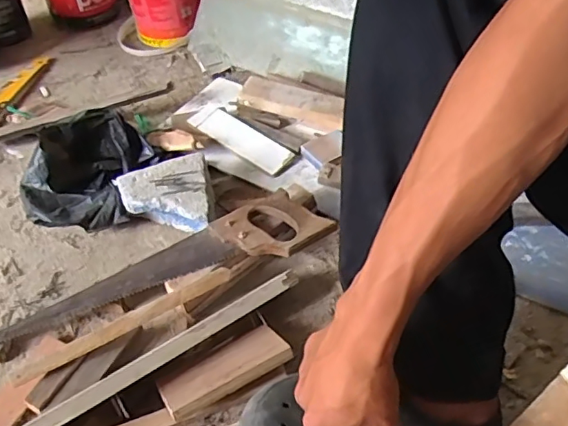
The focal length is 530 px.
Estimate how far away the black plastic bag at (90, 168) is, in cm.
78.3
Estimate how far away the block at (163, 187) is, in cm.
75.9
